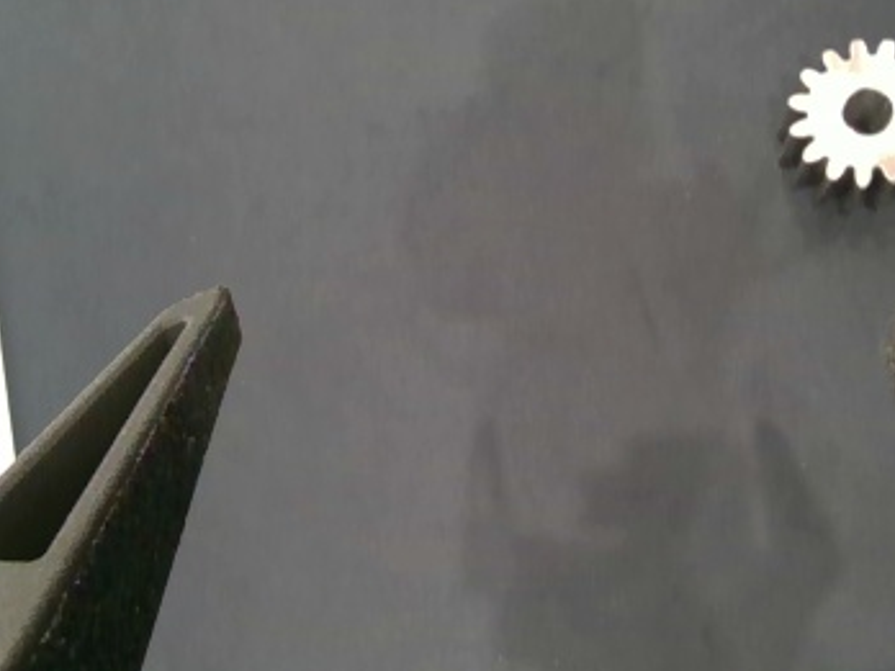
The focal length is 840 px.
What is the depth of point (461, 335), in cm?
33.0
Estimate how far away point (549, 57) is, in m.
0.331
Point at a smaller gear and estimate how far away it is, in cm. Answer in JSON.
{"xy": [860, 129], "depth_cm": 29.8}
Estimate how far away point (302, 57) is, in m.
0.351
